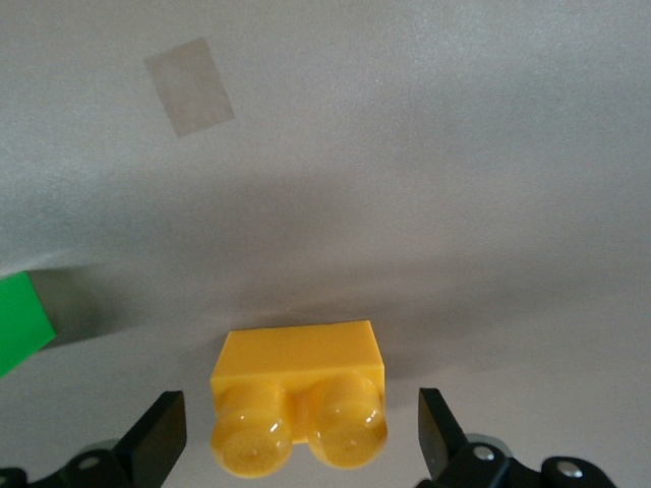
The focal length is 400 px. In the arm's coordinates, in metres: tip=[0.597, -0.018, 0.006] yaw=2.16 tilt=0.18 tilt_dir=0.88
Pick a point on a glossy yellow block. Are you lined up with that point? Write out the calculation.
Glossy yellow block: at (306, 383)
Spot straight below the gripper: (303, 397)
Error right in the image ≈ 0.001 m
Error up in the image ≈ 0.018 m
Image right, in the arm's axes = (cos(yaw), sin(yaw)) = (cos(2.16), sin(2.16)) = (-0.556, 0.831)
Image up, in the arm's axes = (-sin(yaw), cos(yaw)) = (-0.831, -0.556)
Move = error right × image right + error up × image up = 0.001 × (-0.556, 0.831) + 0.018 × (-0.831, -0.556) = (-0.016, -0.009) m
Goal = tip + move = (0.597, -0.018) + (-0.016, -0.009) = (0.581, -0.027) m
Length of the move = √((-0.016)² + (-0.009)²) = 0.018 m
Lined up (within 0.02 m)? 0.018 < 0.02, so yes
